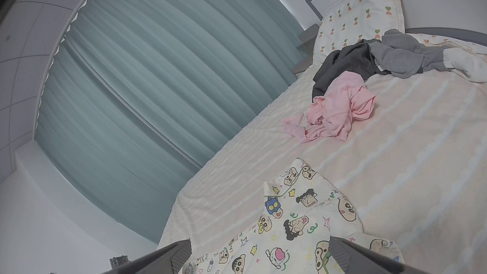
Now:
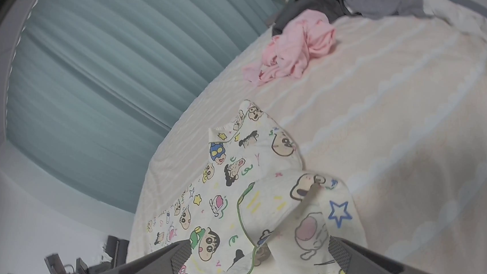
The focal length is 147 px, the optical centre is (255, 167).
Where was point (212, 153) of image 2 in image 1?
[269, 207]
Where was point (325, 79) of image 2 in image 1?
[371, 146]
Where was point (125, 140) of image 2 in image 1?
[155, 171]
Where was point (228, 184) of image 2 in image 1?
[289, 238]
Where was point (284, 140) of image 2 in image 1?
[346, 205]
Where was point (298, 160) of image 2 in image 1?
[359, 223]
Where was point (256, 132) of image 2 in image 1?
[312, 190]
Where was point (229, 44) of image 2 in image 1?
[260, 91]
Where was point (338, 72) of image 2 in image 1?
[381, 139]
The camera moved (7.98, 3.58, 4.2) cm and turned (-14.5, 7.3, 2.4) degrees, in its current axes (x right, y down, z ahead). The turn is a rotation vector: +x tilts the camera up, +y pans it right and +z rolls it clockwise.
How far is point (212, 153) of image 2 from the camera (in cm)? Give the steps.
Match in image 1: (269, 207)
Lens distortion: small
With the camera's turn undone = (269, 207) rotated by (14.5, -7.3, -2.4) degrees = (251, 169)
Disparity in x = 251 - 212 = 39 px
Pixels from centre = 251 - 255 = -4 px
Depth = (focal length * move right - pixels from centre * move ahead) / disparity = (147 * 7.98 - (-4) * 4.2) / 39 = (1173.06 - (-16.8)) / 39 = 1189.86 / 39 = 30.5 cm
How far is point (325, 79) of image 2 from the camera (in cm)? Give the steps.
Match in image 1: (371, 146)
Lens distortion: too large to triangulate
Depth: about 22.3 cm
